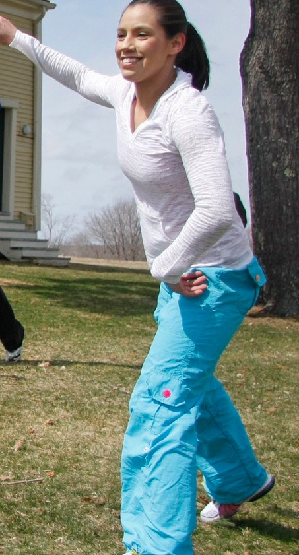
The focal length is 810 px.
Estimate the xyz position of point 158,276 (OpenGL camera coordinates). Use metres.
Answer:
(0.03, 0.00, -2.95)

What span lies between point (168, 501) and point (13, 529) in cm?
99

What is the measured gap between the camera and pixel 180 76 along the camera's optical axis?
3.04 meters

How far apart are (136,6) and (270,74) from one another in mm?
9749

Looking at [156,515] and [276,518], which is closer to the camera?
[156,515]

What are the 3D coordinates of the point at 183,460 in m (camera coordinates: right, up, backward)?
(0.12, -0.68, -2.97)

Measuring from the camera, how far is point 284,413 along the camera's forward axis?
20.8 feet

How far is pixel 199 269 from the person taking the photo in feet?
10.0

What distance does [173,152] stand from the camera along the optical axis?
9.37ft

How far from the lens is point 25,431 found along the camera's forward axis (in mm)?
5196

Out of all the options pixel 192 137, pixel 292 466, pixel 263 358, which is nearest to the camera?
pixel 192 137

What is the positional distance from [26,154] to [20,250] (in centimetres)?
374

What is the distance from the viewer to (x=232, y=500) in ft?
12.0

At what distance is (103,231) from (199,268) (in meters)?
54.1

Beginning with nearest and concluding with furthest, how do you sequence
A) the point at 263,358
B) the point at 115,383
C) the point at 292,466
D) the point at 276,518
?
the point at 276,518
the point at 292,466
the point at 115,383
the point at 263,358

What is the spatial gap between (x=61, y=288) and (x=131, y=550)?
1094 cm

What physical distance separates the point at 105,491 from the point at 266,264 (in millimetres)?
8573

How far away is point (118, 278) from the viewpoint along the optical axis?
56.2ft

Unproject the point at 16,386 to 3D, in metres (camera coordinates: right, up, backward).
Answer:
(-1.07, -0.87, -6.47)

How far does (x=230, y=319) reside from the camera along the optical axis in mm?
3077

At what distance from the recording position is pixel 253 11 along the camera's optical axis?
12566 mm

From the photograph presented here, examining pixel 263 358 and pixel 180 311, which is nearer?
pixel 180 311

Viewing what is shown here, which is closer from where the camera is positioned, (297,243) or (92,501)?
(92,501)
